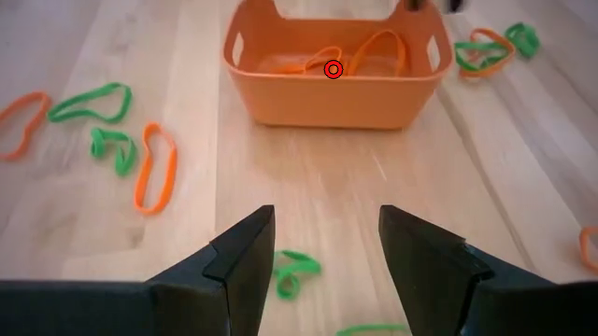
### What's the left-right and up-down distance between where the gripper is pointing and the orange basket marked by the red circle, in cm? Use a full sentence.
Lining up the fingers on the orange basket marked by the red circle means moving them 1.7 cm right and 4.9 cm up.

